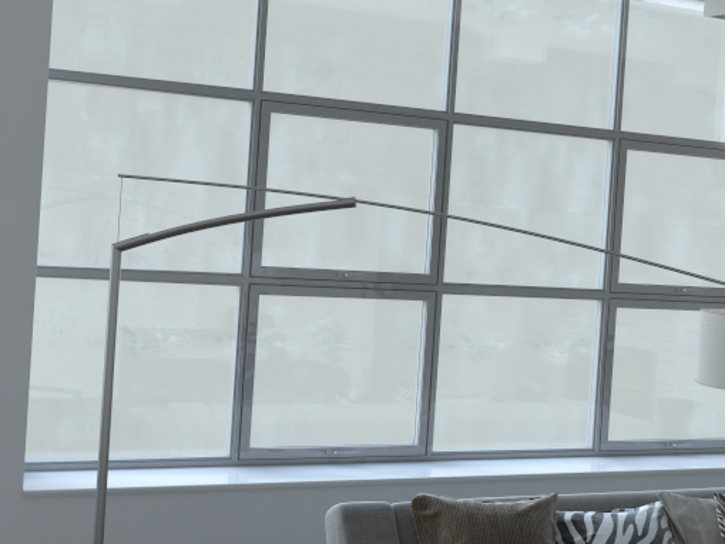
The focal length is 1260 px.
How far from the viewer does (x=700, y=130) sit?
26561mm

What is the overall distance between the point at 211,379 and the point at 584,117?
32.2 ft

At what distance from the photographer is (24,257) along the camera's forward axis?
183 inches

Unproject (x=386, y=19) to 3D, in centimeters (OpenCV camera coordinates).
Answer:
(44, -459, 2285)

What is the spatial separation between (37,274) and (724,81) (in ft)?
78.9

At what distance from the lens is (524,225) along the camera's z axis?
24.1 m

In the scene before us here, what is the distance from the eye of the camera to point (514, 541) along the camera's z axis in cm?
429

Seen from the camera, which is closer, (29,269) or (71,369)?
(29,269)

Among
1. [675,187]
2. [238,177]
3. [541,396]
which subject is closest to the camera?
[238,177]

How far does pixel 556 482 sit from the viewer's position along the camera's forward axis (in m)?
5.61

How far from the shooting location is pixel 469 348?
2222cm

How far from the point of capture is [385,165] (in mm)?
22728

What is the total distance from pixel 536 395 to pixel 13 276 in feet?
66.4

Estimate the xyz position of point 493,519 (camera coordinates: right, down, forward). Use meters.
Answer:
(0.45, 0.85, 4.34)

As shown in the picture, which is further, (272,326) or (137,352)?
(272,326)

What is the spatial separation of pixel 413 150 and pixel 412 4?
267 cm

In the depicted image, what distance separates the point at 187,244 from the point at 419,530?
51.4ft

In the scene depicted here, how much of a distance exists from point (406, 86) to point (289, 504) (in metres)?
18.4

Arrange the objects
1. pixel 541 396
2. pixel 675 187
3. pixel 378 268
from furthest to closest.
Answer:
pixel 675 187, pixel 541 396, pixel 378 268

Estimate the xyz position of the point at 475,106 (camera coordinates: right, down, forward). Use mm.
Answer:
(2086, -3074, 23252)

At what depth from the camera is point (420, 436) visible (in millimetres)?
5688

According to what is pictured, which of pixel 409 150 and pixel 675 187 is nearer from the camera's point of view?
pixel 409 150

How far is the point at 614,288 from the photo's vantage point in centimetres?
605
